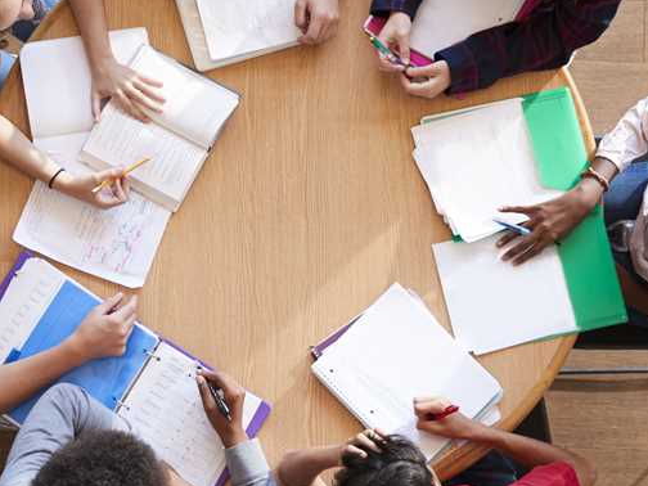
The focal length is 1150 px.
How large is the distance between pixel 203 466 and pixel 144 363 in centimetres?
21

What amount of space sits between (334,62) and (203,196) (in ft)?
1.19

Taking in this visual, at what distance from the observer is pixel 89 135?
2.14 m

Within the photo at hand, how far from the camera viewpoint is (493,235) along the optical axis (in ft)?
6.99

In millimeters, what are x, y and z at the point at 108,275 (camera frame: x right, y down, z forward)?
(-396, 60, 2088)

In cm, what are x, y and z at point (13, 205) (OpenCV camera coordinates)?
(-58, -7, 211)

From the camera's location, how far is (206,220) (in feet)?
6.95

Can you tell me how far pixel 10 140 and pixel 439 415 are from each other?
92 centimetres

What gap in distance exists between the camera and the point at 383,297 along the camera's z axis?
2101 mm

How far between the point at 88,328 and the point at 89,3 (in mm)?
625

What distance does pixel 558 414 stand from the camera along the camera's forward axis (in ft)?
9.70

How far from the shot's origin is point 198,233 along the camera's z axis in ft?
6.93

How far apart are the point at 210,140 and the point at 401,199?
37cm

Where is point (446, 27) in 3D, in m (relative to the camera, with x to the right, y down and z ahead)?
(0.23, -0.41, 2.21)

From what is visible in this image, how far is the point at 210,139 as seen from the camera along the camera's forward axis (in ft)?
6.96

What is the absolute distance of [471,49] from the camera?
7.01ft

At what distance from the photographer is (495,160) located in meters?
2.16

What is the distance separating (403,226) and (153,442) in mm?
599
